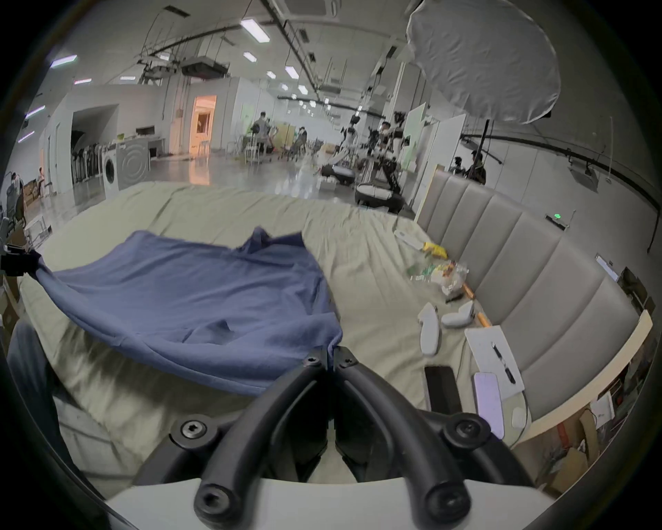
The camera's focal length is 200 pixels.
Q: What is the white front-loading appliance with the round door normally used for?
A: Washing clothes
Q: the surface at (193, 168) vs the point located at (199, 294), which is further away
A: The surface at (193, 168).
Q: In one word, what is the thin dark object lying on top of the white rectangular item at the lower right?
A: Pen
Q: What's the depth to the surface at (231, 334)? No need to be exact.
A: 0.3 m.
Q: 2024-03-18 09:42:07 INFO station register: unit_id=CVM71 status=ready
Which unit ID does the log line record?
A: CVM71
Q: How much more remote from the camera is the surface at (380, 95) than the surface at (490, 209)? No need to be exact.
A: 4.5 m.
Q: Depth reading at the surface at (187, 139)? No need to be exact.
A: 4.8 m.
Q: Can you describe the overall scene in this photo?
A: A black gripper reaches over a bed with a pale green sheet, where a piece of blue fabric is spread out and various small items lie near a padded grey headboard. Behind the bed is a large, bright indoor space with a shiny floor, ceiling lights and assorted equipment.
